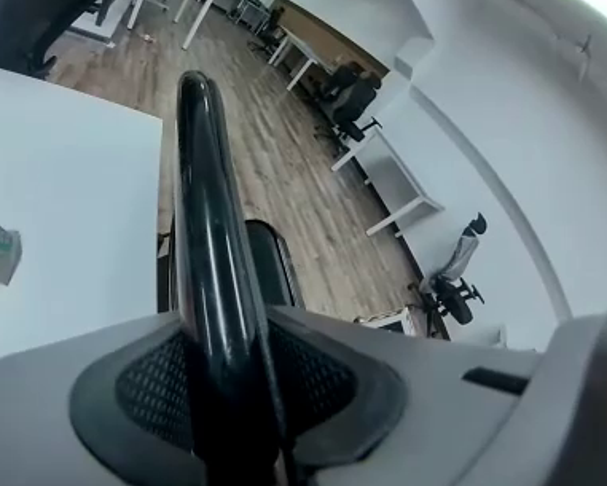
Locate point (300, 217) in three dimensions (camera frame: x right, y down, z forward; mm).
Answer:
(-21, -200, 1934)

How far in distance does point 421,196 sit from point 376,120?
1824 mm

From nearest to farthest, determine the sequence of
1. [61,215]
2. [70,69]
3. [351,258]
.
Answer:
[61,215] → [70,69] → [351,258]

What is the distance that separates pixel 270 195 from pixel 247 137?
65.6 cm

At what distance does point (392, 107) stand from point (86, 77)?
12.528 feet

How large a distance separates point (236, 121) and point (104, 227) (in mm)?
2146

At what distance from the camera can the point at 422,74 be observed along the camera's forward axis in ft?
9.577

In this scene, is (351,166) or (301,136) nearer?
(301,136)

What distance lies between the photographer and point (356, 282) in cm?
205.9

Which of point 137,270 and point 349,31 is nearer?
point 137,270

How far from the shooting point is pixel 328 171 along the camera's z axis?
9.512 feet

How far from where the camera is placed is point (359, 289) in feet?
6.699

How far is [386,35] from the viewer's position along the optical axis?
317.0 cm

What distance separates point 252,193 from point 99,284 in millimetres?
1540

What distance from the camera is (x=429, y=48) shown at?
263.8 centimetres

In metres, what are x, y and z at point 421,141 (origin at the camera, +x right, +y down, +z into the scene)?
(1.677, -1.302, 3.121)

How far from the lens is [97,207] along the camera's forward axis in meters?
0.185

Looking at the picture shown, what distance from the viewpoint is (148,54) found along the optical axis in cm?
149.6

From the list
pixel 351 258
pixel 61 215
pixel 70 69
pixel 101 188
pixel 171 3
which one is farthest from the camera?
pixel 171 3

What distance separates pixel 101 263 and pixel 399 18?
494.0 cm

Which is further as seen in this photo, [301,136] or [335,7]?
[335,7]

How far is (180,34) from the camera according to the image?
85.75 inches

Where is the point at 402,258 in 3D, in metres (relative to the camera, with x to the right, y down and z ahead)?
(1.236, 0.219, 3.120)
